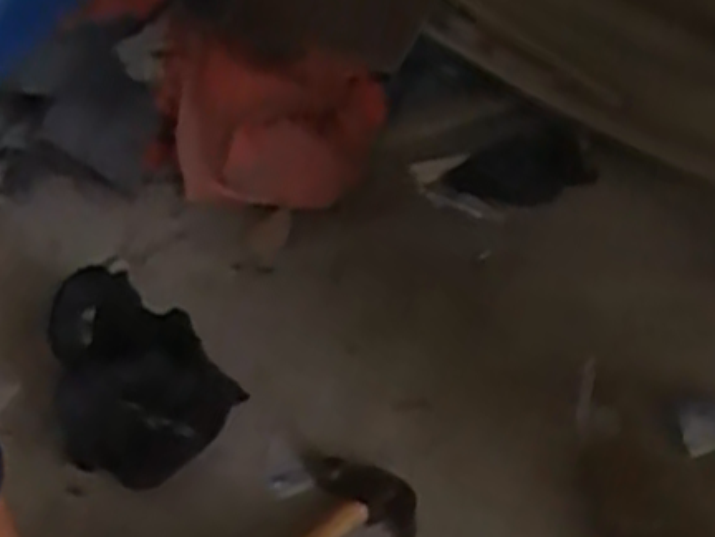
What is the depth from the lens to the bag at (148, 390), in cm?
93.0
